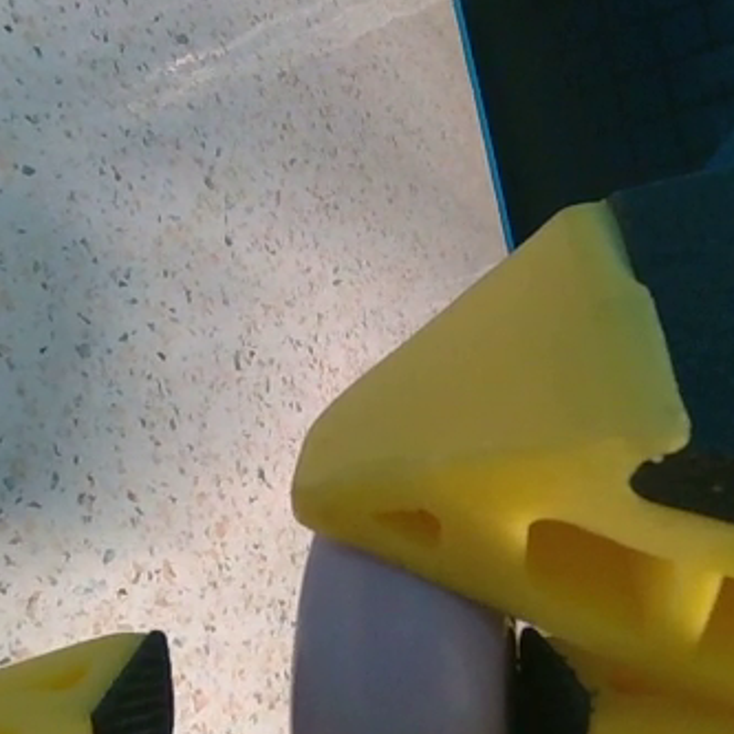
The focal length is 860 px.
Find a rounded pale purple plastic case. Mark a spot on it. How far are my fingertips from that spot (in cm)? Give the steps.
Where the fingertips would meet: pixel (342, 679), depth ≈ 9.3 cm
Rounded pale purple plastic case: pixel (402, 664), depth ≈ 7.3 cm
Forward = object depth - fingertip depth = 7.3 - 9.3 = -2.0 cm
Right of the fingertips ≈ 0.5 cm
Down from the fingertips ≈ -0.9 cm
Distance = √(forward² + right² + down²) = √((-2.0)² + 0.5² + (-0.9)²) = 2.2 cm
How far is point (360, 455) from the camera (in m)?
0.08
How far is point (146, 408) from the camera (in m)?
0.20
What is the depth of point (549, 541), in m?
0.07
